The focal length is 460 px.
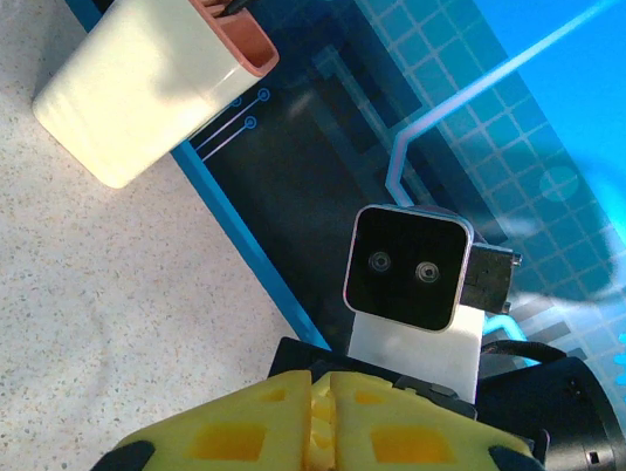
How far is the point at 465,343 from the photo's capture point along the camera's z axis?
17.0 cm

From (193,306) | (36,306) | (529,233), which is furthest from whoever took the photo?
(529,233)

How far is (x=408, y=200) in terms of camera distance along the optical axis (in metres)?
0.614

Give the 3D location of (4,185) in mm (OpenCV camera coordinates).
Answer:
(-256, -41, 374)

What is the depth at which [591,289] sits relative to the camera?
586 mm

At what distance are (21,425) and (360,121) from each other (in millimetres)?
484

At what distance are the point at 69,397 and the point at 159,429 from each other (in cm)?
31.5

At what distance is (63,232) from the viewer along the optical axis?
15.70 inches

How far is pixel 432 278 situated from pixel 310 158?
0.487 m

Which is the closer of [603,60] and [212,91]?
[212,91]

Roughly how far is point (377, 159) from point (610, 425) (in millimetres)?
452

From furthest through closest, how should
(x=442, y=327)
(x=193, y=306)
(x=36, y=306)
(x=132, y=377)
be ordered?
(x=193, y=306) > (x=132, y=377) > (x=36, y=306) > (x=442, y=327)

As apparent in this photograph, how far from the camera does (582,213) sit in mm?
563

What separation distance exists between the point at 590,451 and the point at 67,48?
624mm

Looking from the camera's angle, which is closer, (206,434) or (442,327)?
(206,434)

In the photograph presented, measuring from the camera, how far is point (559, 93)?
532 mm

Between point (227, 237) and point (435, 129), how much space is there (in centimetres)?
30.7

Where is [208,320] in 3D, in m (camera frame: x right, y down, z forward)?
(-0.113, 0.092, 0.496)

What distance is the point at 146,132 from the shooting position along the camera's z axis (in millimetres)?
437

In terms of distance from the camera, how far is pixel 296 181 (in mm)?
649

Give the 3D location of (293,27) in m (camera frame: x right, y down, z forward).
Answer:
(-0.026, -0.273, 0.594)

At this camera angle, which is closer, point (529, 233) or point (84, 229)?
point (84, 229)

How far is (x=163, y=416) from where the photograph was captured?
1.264ft
